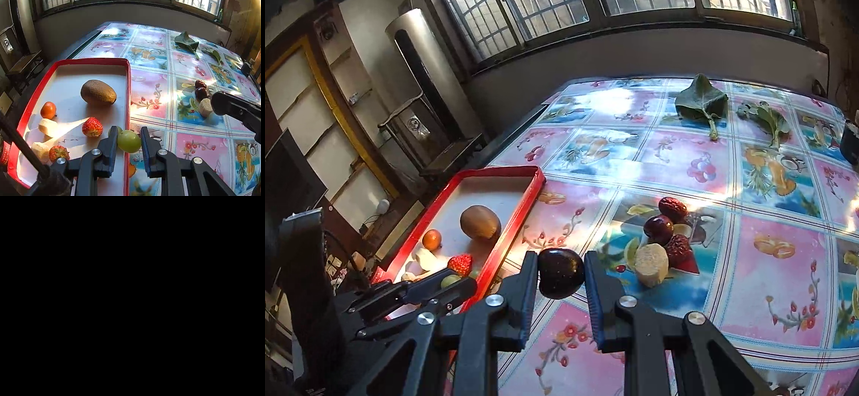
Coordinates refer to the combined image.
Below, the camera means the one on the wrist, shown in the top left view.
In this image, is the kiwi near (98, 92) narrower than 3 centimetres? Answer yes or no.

no

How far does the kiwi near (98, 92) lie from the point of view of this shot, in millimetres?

about 180 millimetres

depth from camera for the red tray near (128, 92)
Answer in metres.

about 0.192 metres

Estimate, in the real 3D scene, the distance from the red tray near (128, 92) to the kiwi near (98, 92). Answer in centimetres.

about 4.9 centimetres

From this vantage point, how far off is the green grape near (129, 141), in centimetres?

about 10.2 centimetres

